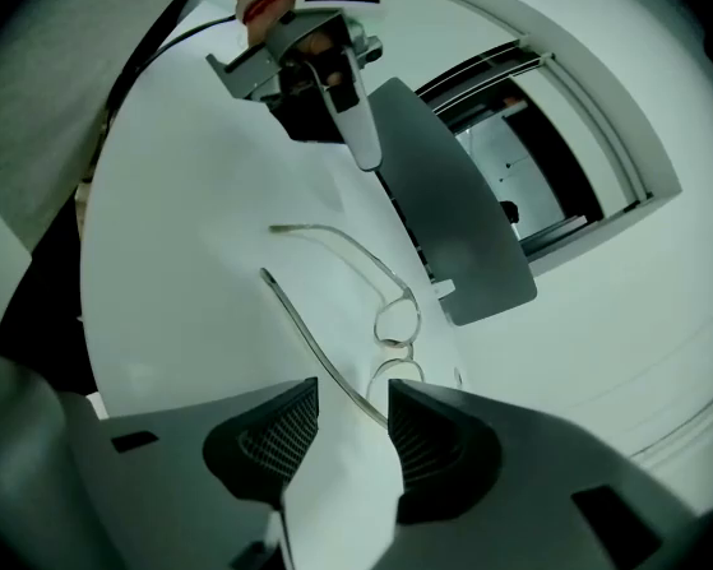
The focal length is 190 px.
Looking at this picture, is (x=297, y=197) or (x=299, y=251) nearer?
(x=299, y=251)

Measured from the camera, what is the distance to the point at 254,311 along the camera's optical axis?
115mm

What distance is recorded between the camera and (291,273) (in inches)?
6.03

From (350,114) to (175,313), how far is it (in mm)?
173

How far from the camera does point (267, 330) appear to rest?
0.386ft

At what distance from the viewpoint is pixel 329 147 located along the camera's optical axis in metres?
0.358

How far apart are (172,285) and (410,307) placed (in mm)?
325

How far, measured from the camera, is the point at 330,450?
11.4cm

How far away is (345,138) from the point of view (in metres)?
0.131

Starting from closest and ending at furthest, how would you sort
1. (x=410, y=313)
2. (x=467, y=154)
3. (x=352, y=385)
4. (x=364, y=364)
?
(x=352, y=385), (x=364, y=364), (x=410, y=313), (x=467, y=154)

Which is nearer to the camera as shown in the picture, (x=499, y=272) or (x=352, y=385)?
(x=352, y=385)

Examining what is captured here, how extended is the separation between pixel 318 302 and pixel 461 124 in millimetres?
1179

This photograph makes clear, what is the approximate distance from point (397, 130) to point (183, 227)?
0.648 m

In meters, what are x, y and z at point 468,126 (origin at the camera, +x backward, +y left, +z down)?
(-0.784, -0.612, -0.847)

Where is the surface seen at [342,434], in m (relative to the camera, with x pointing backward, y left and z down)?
(-0.128, 0.010, 0.116)

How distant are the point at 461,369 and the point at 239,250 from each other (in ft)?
1.983

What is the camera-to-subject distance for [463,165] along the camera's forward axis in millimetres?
431

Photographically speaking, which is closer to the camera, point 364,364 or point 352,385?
point 352,385

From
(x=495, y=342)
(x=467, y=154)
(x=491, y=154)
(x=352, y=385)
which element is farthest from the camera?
(x=491, y=154)

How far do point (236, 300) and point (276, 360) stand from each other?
0.151 ft

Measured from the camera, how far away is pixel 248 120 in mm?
180

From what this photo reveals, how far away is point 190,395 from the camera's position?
68 millimetres

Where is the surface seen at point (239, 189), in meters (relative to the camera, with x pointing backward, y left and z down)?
(-0.139, 0.099, -0.082)
